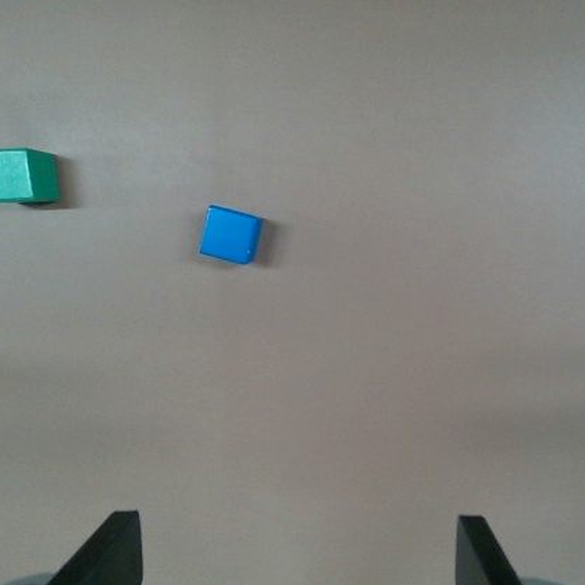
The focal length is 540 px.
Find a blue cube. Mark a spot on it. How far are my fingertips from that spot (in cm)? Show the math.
Where the fingertips would meet: pixel (304, 528), depth ≈ 16.4 cm
Blue cube: pixel (232, 234), depth ≈ 53.5 cm
Ahead = object depth − fingertip depth = 53.5 − 16.4 = 37.1 cm
Right of the fingertips ≈ -9.6 cm
Down from the fingertips ≈ -15.8 cm
Straight-line distance = √(ahead² + right² + down²) = √(37.1² + (-9.6)² + (-15.8)²) = 41.5 cm
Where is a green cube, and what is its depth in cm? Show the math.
Position in the image: (18, 177)
Opposite edges: (19, 147), (19, 203)
Size in pixels = 203 − 147 = 56 px
True size ≈ 5.3 cm
Distance from the camera = focal length × true size ÷ size in pixels = 540 × 5.3 ÷ 56 = 51.1 cm
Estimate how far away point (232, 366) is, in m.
0.610
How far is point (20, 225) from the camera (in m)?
0.581
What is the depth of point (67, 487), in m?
0.644
